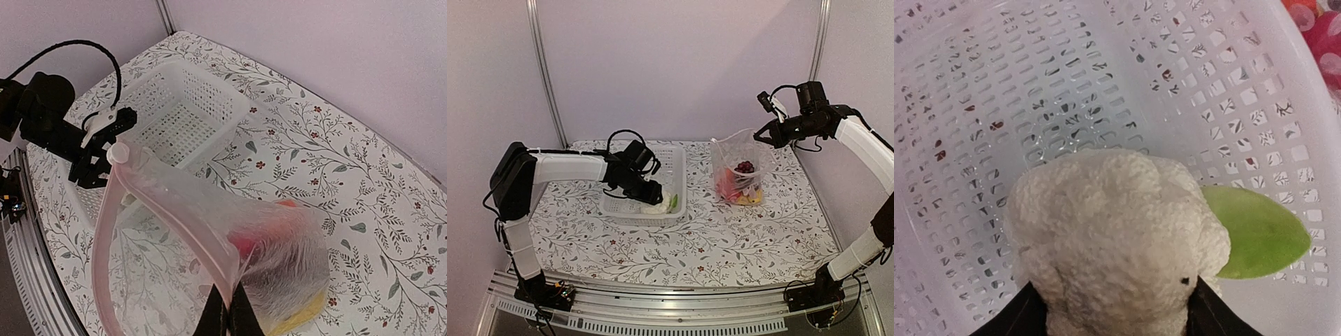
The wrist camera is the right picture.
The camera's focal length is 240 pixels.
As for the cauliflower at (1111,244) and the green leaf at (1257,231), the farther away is the green leaf.
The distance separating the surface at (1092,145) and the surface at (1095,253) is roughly 3.8 inches.
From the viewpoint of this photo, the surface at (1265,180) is 4.0 inches away.
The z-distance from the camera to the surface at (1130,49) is 6.3 inches.
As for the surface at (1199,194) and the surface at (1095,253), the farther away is the surface at (1199,194).
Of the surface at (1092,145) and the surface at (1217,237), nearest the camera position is the surface at (1217,237).
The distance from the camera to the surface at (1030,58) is 6.0 inches.
